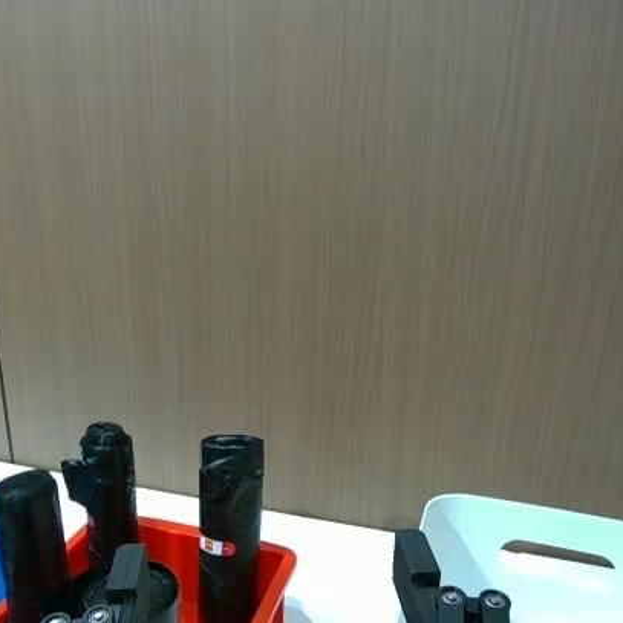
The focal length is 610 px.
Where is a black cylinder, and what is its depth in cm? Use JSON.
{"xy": [231, 472], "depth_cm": 41.4}
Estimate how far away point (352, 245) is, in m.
0.544
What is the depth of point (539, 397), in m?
0.532
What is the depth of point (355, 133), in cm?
51.5
